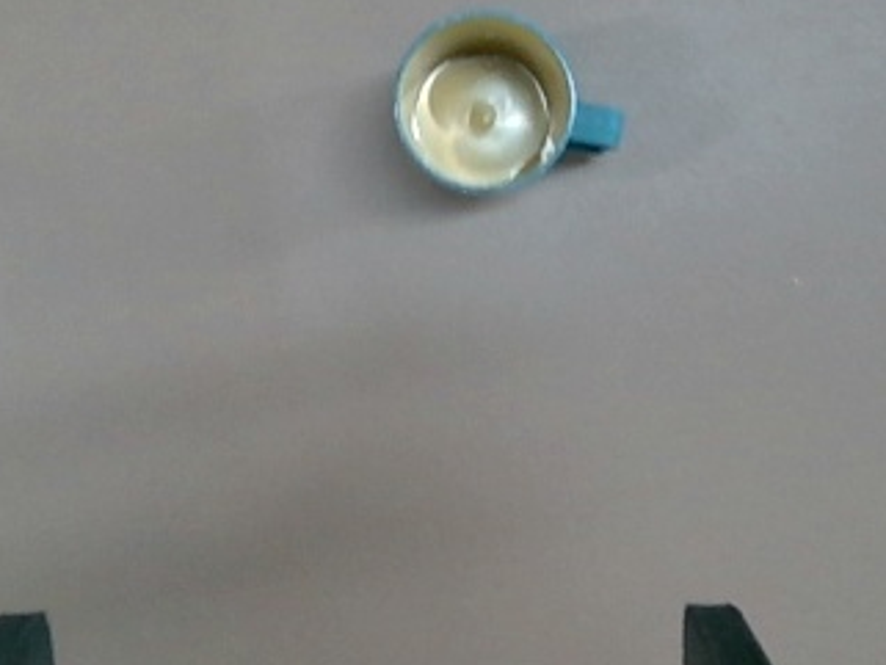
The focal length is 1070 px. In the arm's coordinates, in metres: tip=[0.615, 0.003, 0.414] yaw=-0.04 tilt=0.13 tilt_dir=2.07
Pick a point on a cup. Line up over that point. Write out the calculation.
Cup: at (492, 111)
Spot straight below the gripper: (465, 345)
Error right in the image ≈ 0.016 m
Error up in the image ≈ 0.125 m
Image right, in the arm's axes = (cos(yaw), sin(yaw)) = (cos(-0.04), sin(-0.04)) = (0.999, -0.040)
Image up, in the arm's axes = (-sin(yaw), cos(yaw)) = (0.040, 0.999)
Move = error right · image right + error up · image up = 0.016 · (0.999, -0.040) + 0.125 · (0.040, 0.999) = (0.021, 0.124) m
Goal = tip + move = (0.615, 0.003) + (0.021, 0.124) = (0.636, 0.127) m
Length of the move = √(0.021² + 0.124²) = 0.126 m
Lined up to begin with (within 0.02 m)? 0.126 ≥ 0.02, so no
